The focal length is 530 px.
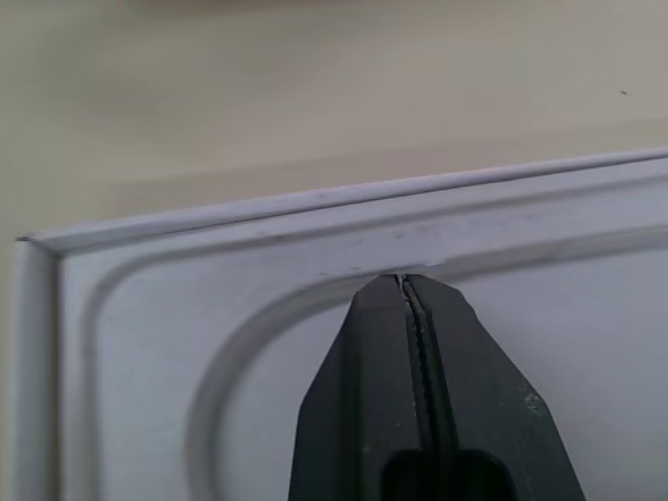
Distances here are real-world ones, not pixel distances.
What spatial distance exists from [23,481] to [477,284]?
0.283 ft

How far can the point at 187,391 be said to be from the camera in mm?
93

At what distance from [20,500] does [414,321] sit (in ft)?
0.222

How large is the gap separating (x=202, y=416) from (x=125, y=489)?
0.053 ft

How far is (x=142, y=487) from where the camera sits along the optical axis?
87mm

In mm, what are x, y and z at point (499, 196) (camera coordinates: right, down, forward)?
(36, -12, 113)

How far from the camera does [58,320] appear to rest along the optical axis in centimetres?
9.8

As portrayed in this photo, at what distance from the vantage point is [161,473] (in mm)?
87

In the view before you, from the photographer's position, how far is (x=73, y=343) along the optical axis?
96 mm

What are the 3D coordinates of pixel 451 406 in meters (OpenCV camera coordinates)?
(0.014, 0.018, 0.061)

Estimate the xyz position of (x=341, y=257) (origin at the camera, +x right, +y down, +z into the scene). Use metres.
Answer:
(0.002, 0.001, 0.105)

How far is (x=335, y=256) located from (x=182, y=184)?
0.043 metres

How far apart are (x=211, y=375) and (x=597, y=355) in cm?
7.4

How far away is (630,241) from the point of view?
11.2 cm

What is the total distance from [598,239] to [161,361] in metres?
0.093

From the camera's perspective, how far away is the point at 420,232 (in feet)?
0.355

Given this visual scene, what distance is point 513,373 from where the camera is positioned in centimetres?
6.7

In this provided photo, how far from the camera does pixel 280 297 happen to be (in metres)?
0.101
